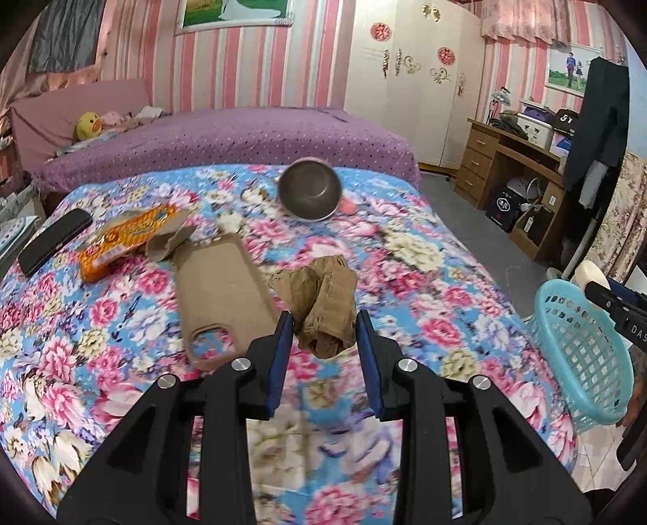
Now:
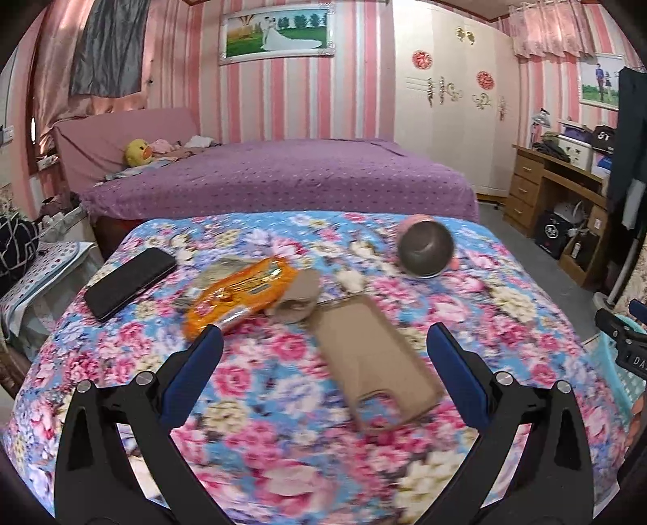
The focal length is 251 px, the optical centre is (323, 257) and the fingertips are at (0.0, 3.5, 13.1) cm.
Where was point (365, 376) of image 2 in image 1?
[208, 310]
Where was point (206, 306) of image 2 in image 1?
[93, 247]
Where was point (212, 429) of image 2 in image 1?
[82, 354]
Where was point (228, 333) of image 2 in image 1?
[112, 272]
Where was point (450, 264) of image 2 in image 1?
[341, 208]
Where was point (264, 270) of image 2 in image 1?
[152, 216]
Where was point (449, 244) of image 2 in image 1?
[336, 186]
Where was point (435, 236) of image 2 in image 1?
[319, 178]
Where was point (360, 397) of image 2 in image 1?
[197, 330]
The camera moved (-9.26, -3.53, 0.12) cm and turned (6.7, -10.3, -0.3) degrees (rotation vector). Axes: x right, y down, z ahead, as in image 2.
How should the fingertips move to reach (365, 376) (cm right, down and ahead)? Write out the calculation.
Match in image 1: (208, 310)
Lens distortion: too large to triangulate
Depth ≈ 18.8 cm
Right of the camera ≈ 3.5 cm
Down from the camera ≈ 9.8 cm
Offset = (right, down, depth) − fingertips = (3.5, 9.8, 18.8) − (0.0, 3.5, 13.1) = (3.5, 6.3, 5.7) cm
Would the fingertips close on that exact spot? no
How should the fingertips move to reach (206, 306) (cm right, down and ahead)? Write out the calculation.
Match in image 1: (93, 247)
Lens distortion: too large to triangulate
Depth ≈ 21.7 cm
Right of the camera ≈ -11.2 cm
Down from the camera ≈ 4.7 cm
Offset = (right, down, depth) − fingertips = (-11.2, 4.7, 21.7) − (0.0, 3.5, 13.1) = (-11.2, 1.2, 8.6) cm
Would the fingertips close on that exact spot? no
